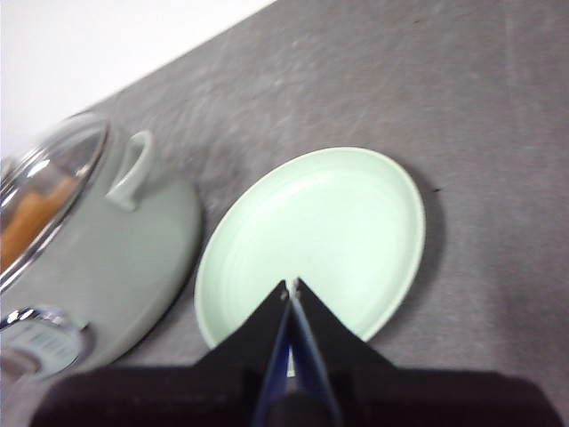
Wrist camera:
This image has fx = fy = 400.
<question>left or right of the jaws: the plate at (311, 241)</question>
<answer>Right</answer>
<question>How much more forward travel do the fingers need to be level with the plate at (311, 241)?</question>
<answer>7.5 inches</answer>
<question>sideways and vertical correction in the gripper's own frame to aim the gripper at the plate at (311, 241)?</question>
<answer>Right 0.7 inches and down 2.9 inches</answer>
